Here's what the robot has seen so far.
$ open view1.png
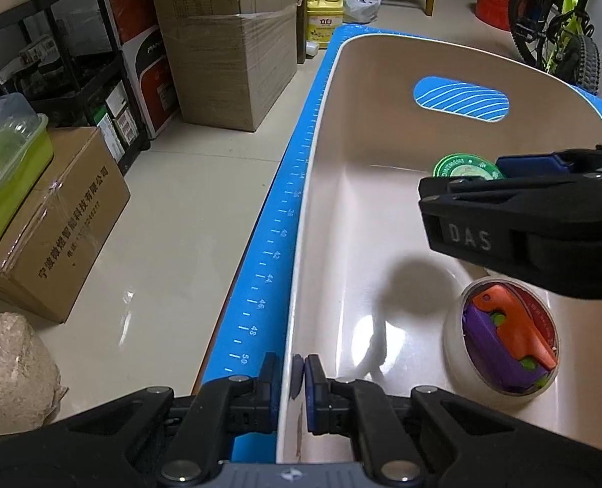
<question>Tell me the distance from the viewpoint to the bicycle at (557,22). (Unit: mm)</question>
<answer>Roughly 723mm</answer>
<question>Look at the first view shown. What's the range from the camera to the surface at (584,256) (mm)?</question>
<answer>Roughly 67mm</answer>
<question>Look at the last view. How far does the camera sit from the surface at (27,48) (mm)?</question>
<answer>Roughly 675mm</answer>
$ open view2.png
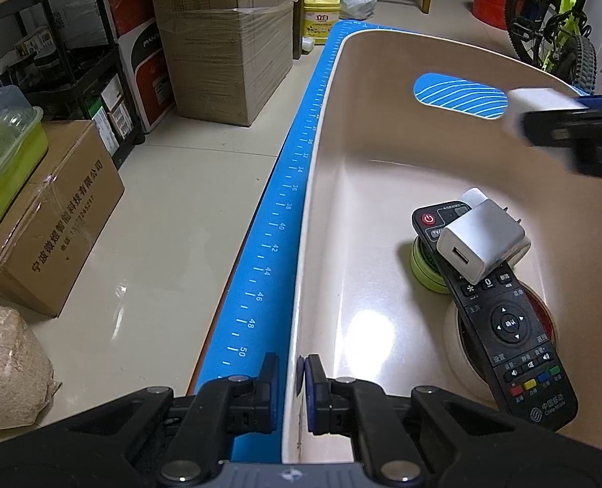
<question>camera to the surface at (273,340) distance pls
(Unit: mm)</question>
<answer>Roughly 222mm</answer>
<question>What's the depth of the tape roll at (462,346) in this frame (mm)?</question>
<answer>Roughly 197mm</answer>
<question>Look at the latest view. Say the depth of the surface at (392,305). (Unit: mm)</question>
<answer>Roughly 233mm</answer>
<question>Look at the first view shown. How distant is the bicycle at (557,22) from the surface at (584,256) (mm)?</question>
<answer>Roughly 1130mm</answer>
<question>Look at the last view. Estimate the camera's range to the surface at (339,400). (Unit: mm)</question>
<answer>Roughly 95mm</answer>
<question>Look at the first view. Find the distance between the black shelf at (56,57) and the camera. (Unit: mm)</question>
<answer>Roughly 663mm</answer>
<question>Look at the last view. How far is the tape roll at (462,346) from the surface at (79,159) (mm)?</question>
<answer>Roughly 785mm</answer>
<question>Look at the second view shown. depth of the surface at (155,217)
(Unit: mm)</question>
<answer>Roughly 843mm</answer>
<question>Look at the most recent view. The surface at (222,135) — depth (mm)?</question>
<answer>Roughly 1005mm</answer>
